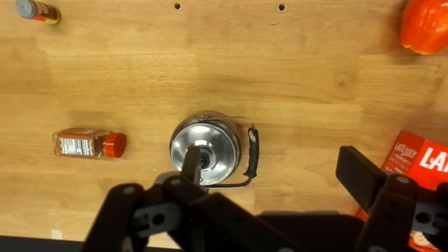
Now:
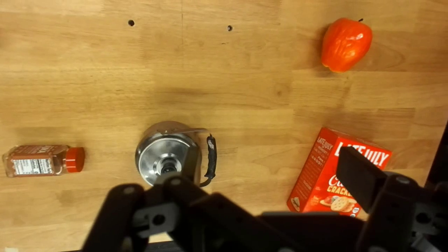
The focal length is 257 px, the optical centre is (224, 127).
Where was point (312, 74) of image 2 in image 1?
[387, 61]
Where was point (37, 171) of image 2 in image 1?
[79, 152]
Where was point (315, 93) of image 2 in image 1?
[392, 86]
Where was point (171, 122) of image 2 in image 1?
[211, 111]
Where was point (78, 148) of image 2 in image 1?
[119, 133]
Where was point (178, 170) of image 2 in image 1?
[212, 161]
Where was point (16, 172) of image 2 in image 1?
[63, 151]
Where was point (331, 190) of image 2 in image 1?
hidden
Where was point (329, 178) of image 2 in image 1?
hidden
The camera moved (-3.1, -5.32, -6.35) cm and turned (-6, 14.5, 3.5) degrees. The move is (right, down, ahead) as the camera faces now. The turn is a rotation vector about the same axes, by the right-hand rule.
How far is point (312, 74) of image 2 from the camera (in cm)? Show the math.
Match in image 1: (387, 61)
Lens distortion: small
Corrected for the turn = (387, 61) rotated by (6, -14.5, -3.5) degrees = (306, 33)
Disparity in y = 33 - 74 = -41 px
Pixels from centre = 33 - 127 = -94 px
Depth = (focal length * move down - pixels from centre * move ahead) / disparity = (257 * (-5.32) - (-94) * (-6.35)) / (-41) = (-1367.24 - 596.9) / (-41) = -1964.14 / (-41) = 47.9 cm
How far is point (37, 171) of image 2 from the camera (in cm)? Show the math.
Match in image 1: (79, 152)
Lens distortion: small
Corrected for the turn = (79, 152) rotated by (6, -14.5, -3.5) degrees = (-20, 140)
Disparity in x = -20 - 37 = -57 px
Pixels from centre = -20 - 224 = -244 px
Depth = (focal length * move right - pixels from centre * move ahead) / disparity = (257 * (-3.1) - (-244) * (-6.35)) / (-57) = (-796.7 - 1549.4) / (-57) = -2346.1 / (-57) = 41.2 cm
